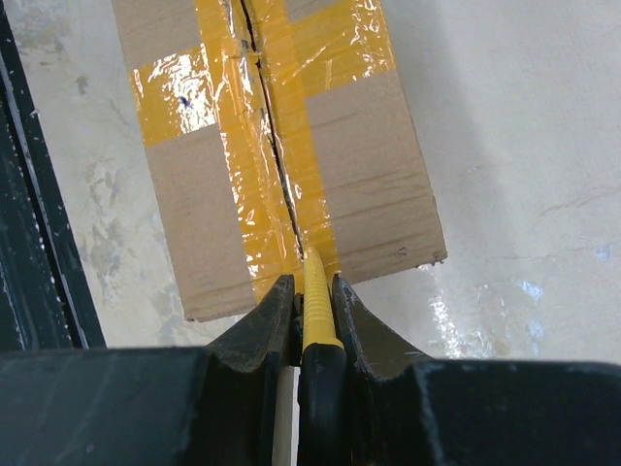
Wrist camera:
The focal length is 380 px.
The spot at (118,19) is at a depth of 23.3 cm.
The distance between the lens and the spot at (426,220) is 20.1 cm.
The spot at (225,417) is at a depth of 4.7 cm.
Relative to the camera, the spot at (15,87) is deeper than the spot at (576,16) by 11.8 cm.
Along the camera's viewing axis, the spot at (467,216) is 36.6 cm out.
